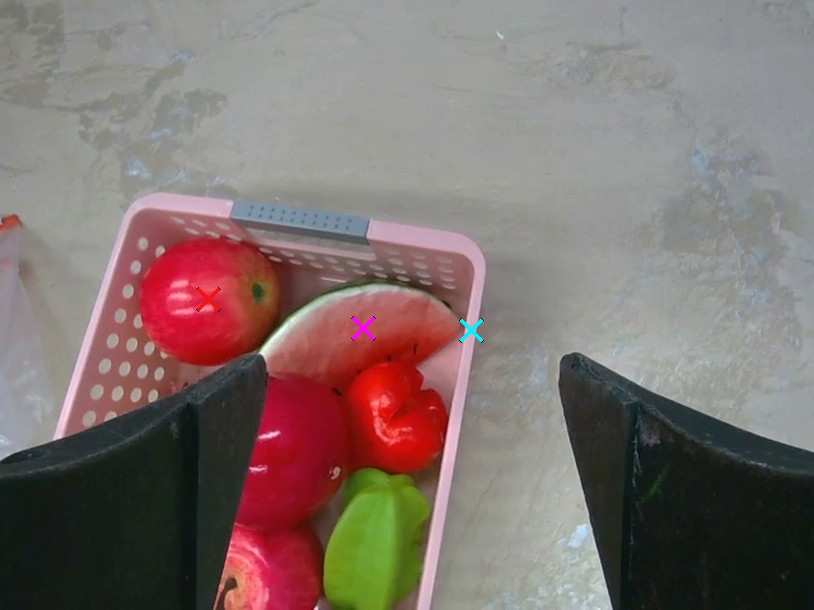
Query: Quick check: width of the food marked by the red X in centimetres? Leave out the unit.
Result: 7.7
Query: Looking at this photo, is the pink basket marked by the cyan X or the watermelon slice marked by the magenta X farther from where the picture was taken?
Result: watermelon slice
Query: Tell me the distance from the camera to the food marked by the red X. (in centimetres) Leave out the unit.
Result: 27.2
